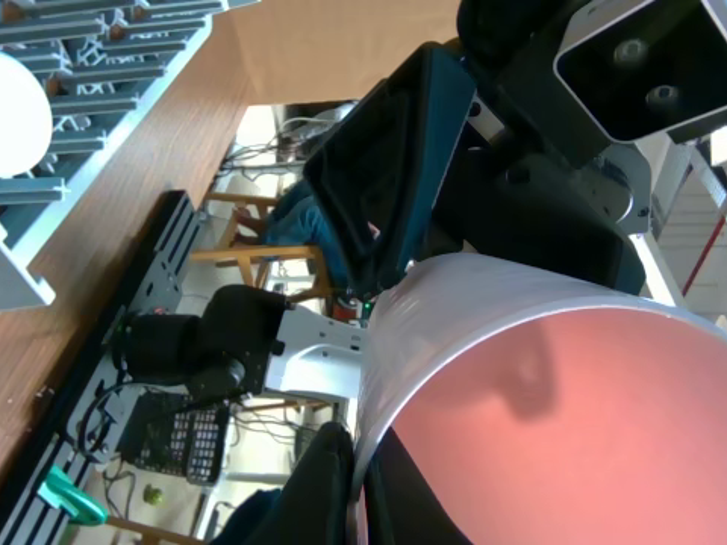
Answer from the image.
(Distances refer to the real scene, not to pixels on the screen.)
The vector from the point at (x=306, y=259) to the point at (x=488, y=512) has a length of 1.838 m.
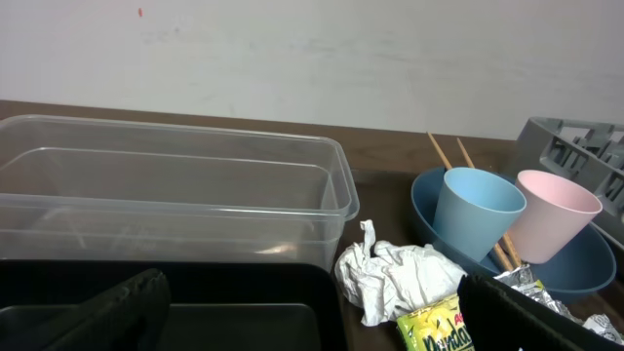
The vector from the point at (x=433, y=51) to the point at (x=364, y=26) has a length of 0.135 m.
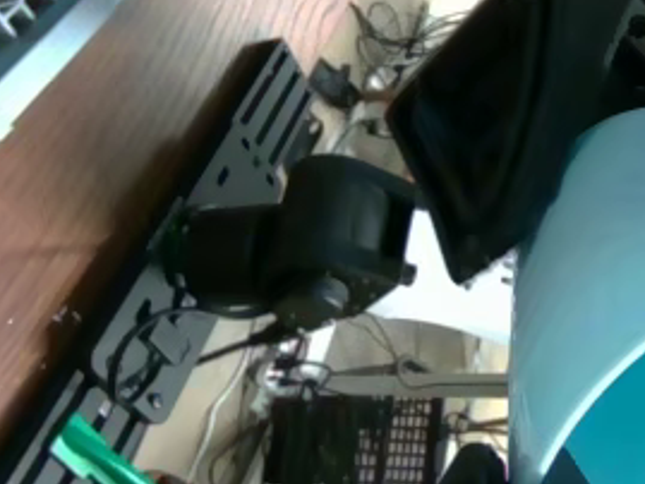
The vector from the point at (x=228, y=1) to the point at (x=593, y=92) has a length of 0.501 m.
